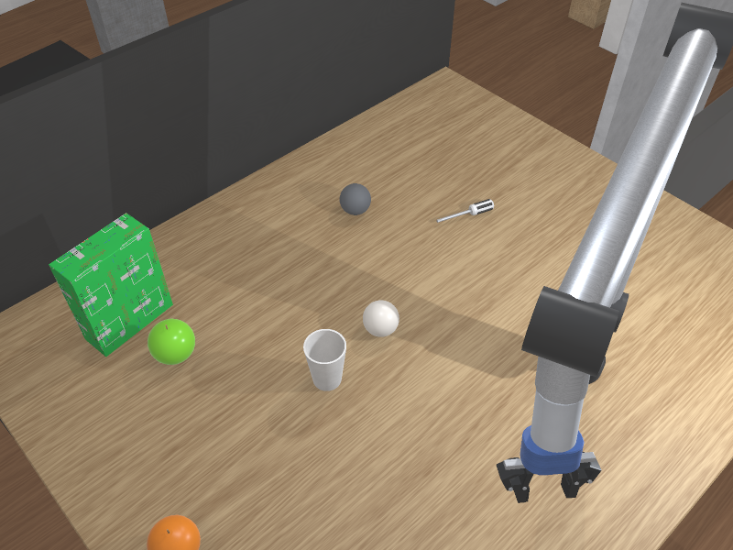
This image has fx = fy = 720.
Q: Quick one: the box at (114, 283) nearer the lens than the ball at (355, 199)? Answer yes or no.
A: Yes
Q: Which sits further from the lens, the surface at (655, 365) or the screwdriver at (474, 209)? Tell me briefly.
A: Looks like the screwdriver at (474, 209).
Q: What distance separates the cup at (325, 351) from the camera? Answer in a sentence.
A: It's about 1.3m away.
Q: Is the surface at (601, 226) or is the surface at (106, 333) the farther one from the camera? Answer in a sentence.
A: I think the surface at (106, 333).
Q: How far does the screwdriver at (474, 209) sit from the box at (114, 283)? Tell me briefly.
A: About 0.7m apart.
Q: How far apart are the cup at (325, 351) and the ball at (355, 199) in real space, point to point? Answer in a sentence.
A: I get 0.4m.
Q: Please compare the surface at (589, 208) and the surface at (115, 269) and say which is nearer to the camera. Tell me briefly.
A: The surface at (115, 269), by the look of it.
Q: Tell me the distance between the surface at (589, 208) and the surface at (180, 323). Tell me briefly.
A: Around 0.9m.
